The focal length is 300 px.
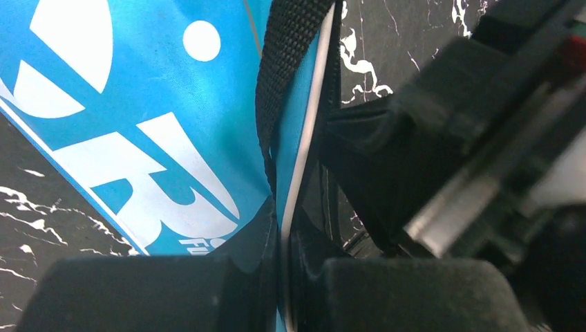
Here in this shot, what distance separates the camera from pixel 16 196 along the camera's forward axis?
199mm

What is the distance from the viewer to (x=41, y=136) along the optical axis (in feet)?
0.61

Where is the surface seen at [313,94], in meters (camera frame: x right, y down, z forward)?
(0.008, -0.023, 0.091)

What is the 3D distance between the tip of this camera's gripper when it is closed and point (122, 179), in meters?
0.13

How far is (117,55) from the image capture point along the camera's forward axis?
0.593ft

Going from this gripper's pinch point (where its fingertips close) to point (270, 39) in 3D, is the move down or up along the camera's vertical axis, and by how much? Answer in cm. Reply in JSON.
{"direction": "up", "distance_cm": 6.0}

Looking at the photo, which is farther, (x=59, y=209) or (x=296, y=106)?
(x=59, y=209)

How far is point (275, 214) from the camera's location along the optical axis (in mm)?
115

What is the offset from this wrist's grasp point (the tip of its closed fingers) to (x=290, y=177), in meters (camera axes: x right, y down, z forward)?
(0.003, -0.015, -0.052)

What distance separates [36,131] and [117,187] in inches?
2.28

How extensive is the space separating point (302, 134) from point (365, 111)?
0.04 metres

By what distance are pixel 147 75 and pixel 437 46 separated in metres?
0.30

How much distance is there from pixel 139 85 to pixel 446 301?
206mm

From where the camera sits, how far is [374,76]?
29.9cm

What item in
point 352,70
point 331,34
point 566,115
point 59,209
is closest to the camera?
point 566,115

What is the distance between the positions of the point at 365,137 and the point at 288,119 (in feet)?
0.09

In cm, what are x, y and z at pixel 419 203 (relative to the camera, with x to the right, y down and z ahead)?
(3.5, 0.9, 7.9)

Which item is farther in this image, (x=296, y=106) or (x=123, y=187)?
(x=123, y=187)

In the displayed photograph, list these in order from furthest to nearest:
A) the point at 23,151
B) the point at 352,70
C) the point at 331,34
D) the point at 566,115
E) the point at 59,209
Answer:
the point at 352,70 → the point at 59,209 → the point at 23,151 → the point at 331,34 → the point at 566,115

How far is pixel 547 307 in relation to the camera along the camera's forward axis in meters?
0.07

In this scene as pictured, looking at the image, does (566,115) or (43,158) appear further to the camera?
(43,158)

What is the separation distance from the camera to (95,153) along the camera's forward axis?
0.660 feet

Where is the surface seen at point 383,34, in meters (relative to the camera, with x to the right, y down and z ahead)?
(0.093, -0.130, 0.286)

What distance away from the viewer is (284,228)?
102mm

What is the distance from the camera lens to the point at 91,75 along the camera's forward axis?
0.18 m

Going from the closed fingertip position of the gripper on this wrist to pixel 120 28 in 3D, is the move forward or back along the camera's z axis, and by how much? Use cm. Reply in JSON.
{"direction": "forward", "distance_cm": 2.6}

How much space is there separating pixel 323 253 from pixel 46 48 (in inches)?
7.69
